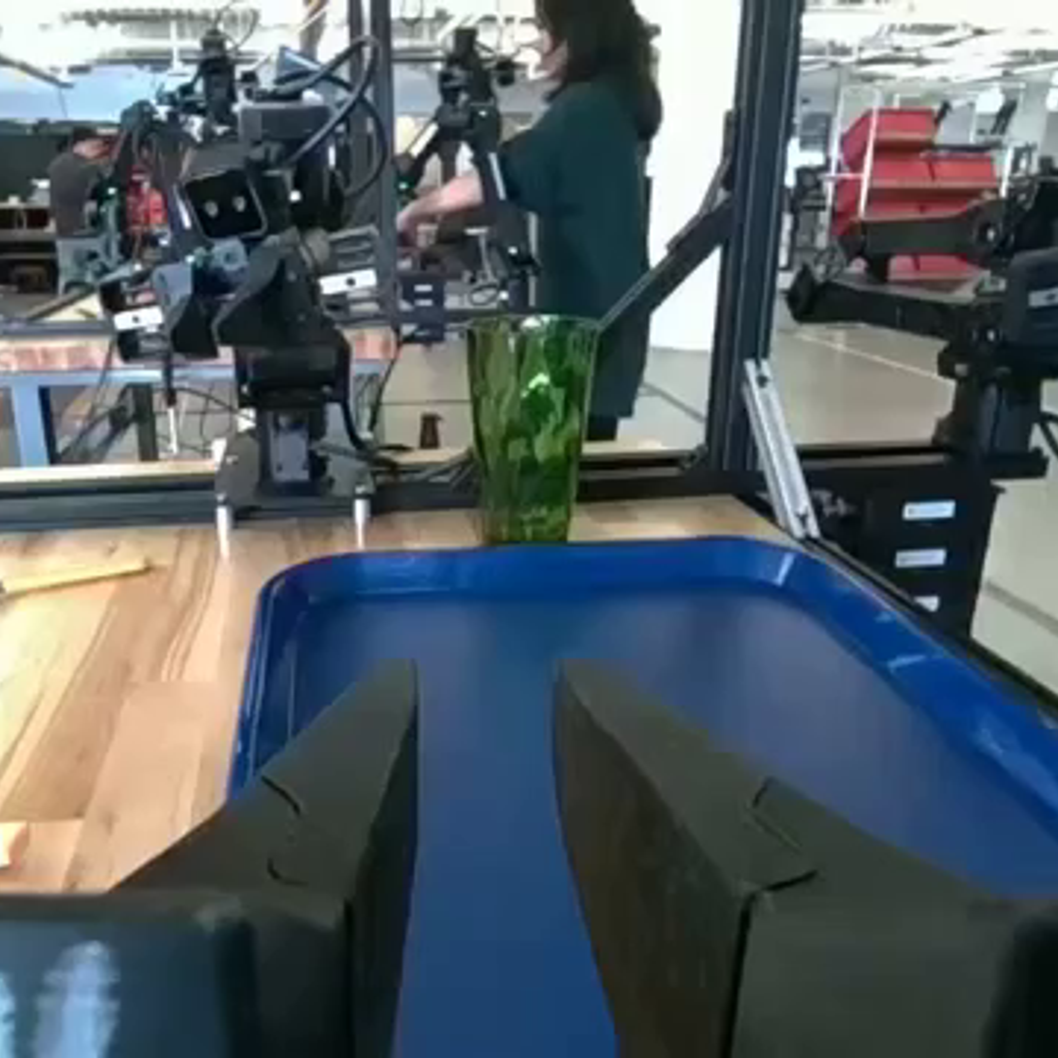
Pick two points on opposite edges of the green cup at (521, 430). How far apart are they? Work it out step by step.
True size ≈ 7.7 cm
Endpoints: (474, 430), (583, 430)
Apparent size = 583 - 474 = 109 px
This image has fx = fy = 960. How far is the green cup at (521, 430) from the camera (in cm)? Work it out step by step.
Depth = focal length * true size / apparent size = 960 * 7.7 / 109 = 67.8 cm
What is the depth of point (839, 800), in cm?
40.4
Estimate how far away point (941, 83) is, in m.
4.348
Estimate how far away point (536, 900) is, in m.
0.351
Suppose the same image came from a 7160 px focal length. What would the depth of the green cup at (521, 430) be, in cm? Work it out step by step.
Depth = focal length * true size / apparent size = 7160 * 7.7 / 109 = 505.8 cm
